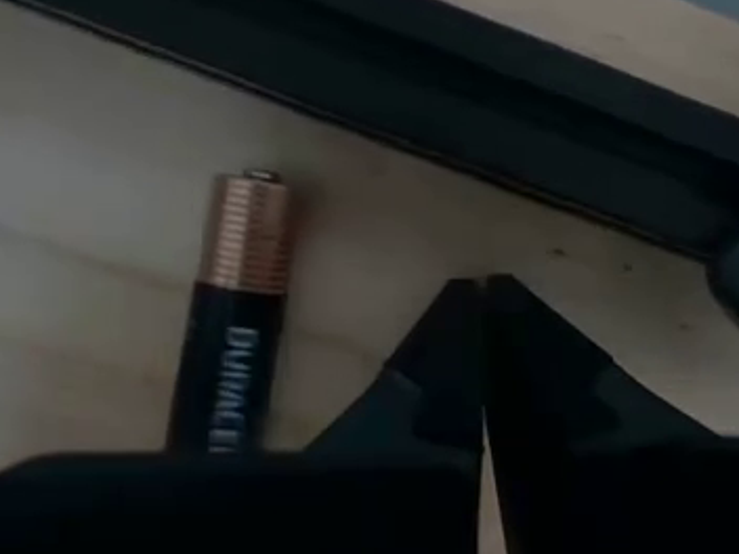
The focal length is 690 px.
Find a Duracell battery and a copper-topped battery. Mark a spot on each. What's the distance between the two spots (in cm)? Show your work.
Duracell battery: at (229, 353), depth ≈ 10.3 cm
Copper-topped battery: at (248, 242), depth ≈ 10.5 cm
Gap across the image ≈ 1.7 cm
Depth gap = 10.5 − 10.3 = 0.2 cm
Straight-line distance = √(gap across the image² + depth gap²) = √(1.7² + 0.2²) = 1.7 cm
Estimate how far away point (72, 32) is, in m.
0.111
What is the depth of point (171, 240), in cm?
11.1
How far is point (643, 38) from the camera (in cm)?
11.4
